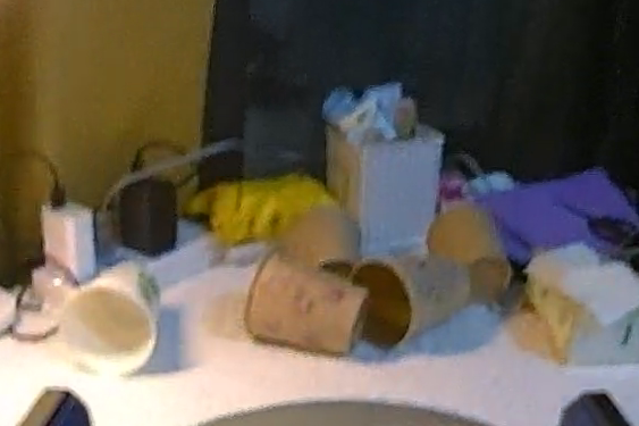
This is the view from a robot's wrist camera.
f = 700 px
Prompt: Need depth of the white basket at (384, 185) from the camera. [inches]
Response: Roughly 27.5in.

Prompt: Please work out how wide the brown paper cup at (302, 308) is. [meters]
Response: That'd be about 0.063m.

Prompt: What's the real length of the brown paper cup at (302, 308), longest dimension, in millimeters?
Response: 89mm end to end.

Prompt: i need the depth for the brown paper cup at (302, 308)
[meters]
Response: The depth is 0.516m.

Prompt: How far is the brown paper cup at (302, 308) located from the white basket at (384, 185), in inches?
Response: Just about 8.8in.

